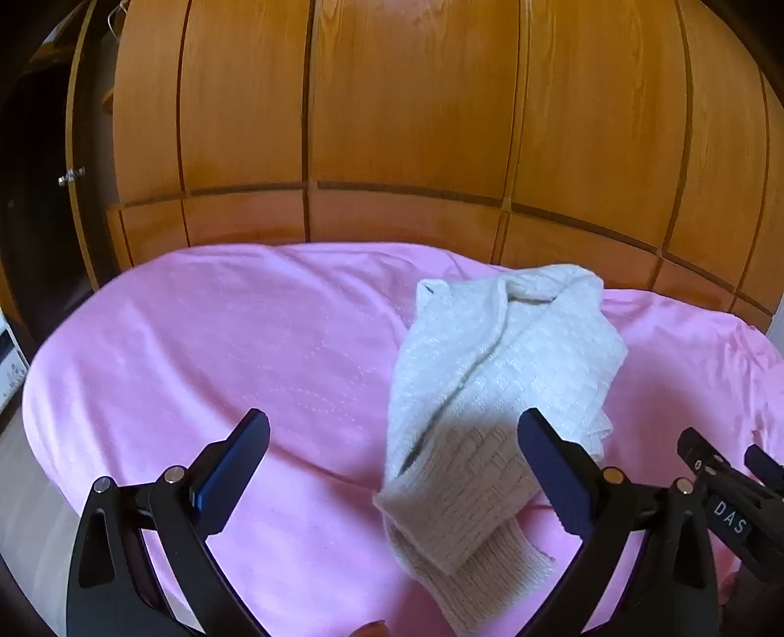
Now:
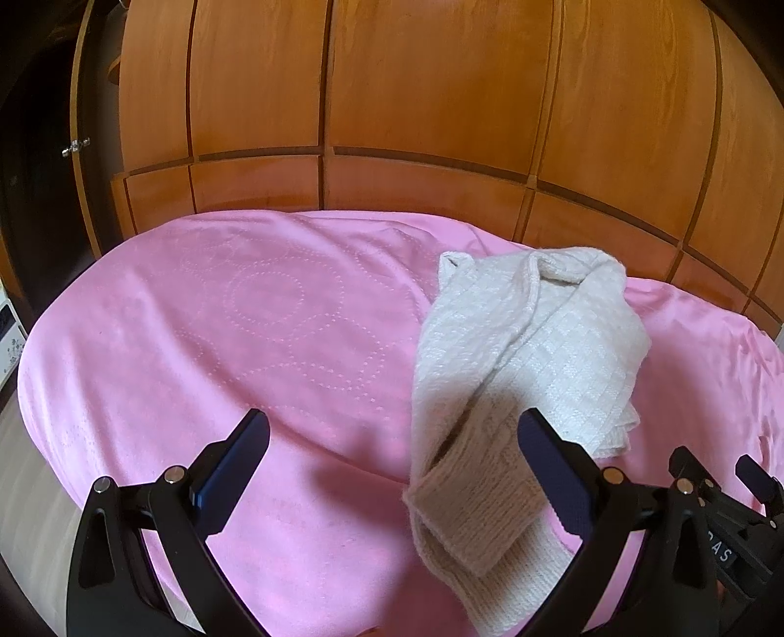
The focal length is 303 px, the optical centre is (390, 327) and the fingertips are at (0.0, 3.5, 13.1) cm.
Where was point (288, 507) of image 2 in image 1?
[277, 514]
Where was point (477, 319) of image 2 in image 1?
[449, 341]
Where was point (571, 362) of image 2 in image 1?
[539, 377]
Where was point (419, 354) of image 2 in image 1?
[395, 376]
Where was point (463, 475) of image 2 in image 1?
[429, 482]
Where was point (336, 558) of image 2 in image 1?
[321, 559]
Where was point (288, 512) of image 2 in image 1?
[278, 518]
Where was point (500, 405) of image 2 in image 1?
[464, 420]
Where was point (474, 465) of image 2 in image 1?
[439, 473]
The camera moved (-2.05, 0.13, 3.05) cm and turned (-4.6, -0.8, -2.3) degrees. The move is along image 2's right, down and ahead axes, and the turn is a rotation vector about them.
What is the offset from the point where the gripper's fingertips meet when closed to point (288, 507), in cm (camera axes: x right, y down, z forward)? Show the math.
Match in image 1: (277, 514)
Lens distortion: too large to triangulate
Estimated depth ≈ 19.0 cm
Right of the camera ≈ -7.7 cm
Down from the camera ≈ 13.6 cm
From the fingertips = (right, down, depth) - fingertips = (-7.7, 13.6, 19.0) - (0.0, 3.5, 13.1) = (-7.7, 10.1, 5.9) cm
Between the fingers? no
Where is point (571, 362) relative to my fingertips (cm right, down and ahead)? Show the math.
Match in image 1: (539, 377)
Lens distortion: too large to triangulate
Estimated depth ≈ 27.0 cm
Right of the camera ≈ 18.6 cm
Down from the camera ≈ 3.6 cm
From the fingertips = (right, down, depth) - fingertips = (18.6, 3.6, 27.0) - (0.0, 3.5, 13.1) = (18.6, 0.1, 13.9) cm
Between the fingers? no
